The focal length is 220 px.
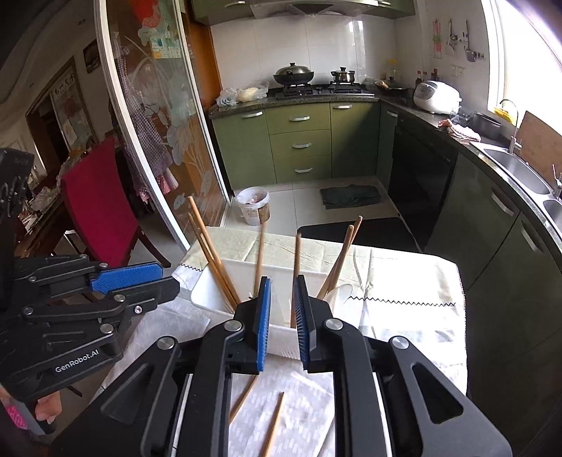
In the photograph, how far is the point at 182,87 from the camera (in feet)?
3.288

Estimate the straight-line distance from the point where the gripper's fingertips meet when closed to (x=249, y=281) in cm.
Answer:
11.7

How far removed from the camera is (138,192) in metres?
1.110

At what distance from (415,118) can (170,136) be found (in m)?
1.305

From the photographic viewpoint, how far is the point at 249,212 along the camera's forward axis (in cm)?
153.3

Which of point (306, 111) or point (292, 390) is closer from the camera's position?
point (292, 390)

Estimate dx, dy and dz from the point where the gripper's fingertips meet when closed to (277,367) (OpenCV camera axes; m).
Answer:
(-0.003, 0.165, 0.147)

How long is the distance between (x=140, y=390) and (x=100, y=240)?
1.059 meters

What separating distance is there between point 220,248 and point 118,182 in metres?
0.900

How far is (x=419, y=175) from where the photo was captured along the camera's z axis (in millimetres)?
1008

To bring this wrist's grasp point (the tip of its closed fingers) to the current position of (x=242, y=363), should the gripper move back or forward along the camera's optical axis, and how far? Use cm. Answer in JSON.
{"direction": "back", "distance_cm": 6.4}

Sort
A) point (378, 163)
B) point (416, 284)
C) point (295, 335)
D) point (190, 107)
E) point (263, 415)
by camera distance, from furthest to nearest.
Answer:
point (378, 163), point (190, 107), point (416, 284), point (263, 415), point (295, 335)

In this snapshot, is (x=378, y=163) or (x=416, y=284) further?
(x=378, y=163)

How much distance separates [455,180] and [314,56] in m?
1.601

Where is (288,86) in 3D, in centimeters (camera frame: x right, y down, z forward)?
(7.6, -119.1, 148.1)

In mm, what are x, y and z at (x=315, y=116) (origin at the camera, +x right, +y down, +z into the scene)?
(265, -832, 1394)

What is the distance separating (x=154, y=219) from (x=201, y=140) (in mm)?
1036

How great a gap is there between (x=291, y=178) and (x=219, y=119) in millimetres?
767

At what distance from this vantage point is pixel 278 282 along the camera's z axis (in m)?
0.228

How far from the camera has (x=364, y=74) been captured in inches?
59.98

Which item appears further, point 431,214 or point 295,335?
point 431,214

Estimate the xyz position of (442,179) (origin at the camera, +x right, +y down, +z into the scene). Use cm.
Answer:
(78.2, -25.2, 80.2)

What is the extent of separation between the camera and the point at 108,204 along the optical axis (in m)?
0.818

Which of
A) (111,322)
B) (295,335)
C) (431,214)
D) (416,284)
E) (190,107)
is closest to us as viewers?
(111,322)

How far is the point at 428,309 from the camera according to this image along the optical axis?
29.2 cm

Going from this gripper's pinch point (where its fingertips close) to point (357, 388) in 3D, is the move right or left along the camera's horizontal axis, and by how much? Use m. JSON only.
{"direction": "right", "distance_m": 0.021}

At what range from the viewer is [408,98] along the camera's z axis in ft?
3.921
